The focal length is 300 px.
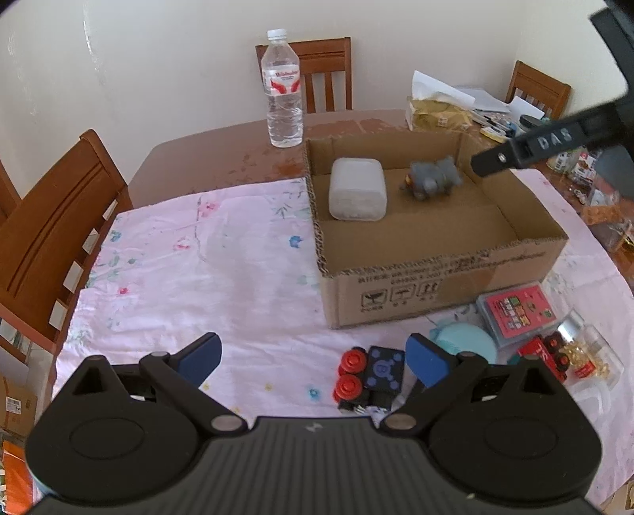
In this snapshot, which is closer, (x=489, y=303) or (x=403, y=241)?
(x=489, y=303)

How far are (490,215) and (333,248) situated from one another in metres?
0.209

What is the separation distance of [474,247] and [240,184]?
1.127ft

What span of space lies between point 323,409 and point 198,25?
130.7 cm

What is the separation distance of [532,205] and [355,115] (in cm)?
46.5

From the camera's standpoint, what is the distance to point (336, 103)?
3.742 ft

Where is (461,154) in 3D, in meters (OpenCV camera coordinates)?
(0.230, -0.173, 0.396)

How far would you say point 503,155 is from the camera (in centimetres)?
15.4

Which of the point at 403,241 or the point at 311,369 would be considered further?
the point at 403,241

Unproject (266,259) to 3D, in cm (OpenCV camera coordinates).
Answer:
(-5.2, -0.7, 32.1)

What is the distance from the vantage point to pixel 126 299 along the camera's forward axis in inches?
11.51

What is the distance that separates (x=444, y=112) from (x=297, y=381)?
54.9 cm

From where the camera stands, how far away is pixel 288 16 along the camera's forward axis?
85.9 cm

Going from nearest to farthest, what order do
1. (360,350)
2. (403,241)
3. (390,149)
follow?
(360,350) → (403,241) → (390,149)

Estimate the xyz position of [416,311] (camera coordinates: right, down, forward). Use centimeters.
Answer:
(9.2, 4.1, 25.2)

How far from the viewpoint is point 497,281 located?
0.236 metres

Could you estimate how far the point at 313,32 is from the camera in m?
0.926

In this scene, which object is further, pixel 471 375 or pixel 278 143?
pixel 278 143

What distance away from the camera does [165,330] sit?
26.4 centimetres

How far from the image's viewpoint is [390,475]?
43 mm

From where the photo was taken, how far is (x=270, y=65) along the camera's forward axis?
398mm

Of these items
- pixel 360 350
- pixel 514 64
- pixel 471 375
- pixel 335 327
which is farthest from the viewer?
pixel 514 64

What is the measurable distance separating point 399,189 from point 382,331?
206 millimetres
